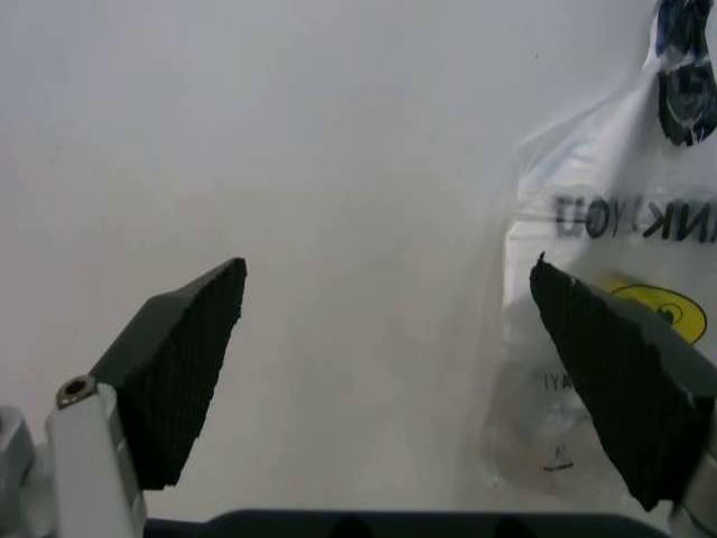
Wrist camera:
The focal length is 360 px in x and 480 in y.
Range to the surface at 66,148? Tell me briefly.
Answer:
Close to 37.8 cm.
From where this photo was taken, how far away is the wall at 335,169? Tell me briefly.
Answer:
It's 39.1 cm away.
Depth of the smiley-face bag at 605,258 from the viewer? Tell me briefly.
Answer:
The smiley-face bag at 605,258 sits about 38.9 cm away.
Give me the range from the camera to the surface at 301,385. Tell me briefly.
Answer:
Its depth is about 45.6 cm.
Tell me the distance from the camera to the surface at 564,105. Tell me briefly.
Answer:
Approximately 37.9 cm.
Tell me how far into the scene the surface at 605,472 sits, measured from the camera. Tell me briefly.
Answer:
42.0 cm.
